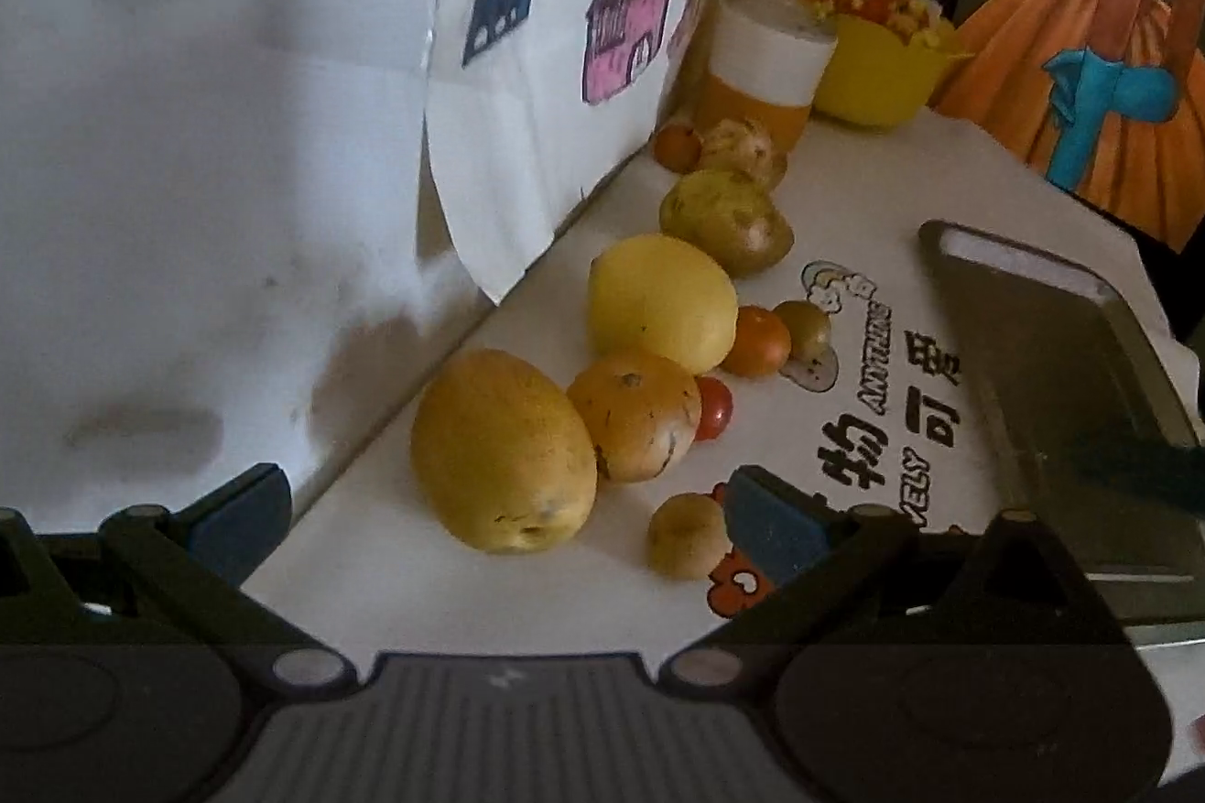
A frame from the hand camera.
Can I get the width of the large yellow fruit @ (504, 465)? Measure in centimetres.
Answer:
4.8 cm
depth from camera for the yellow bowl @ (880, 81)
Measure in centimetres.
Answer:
44.6 cm
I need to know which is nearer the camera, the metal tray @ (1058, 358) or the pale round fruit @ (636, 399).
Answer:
the pale round fruit
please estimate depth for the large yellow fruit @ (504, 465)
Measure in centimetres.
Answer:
17.3 cm
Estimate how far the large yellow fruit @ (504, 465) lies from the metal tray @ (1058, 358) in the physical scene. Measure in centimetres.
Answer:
37.0 cm
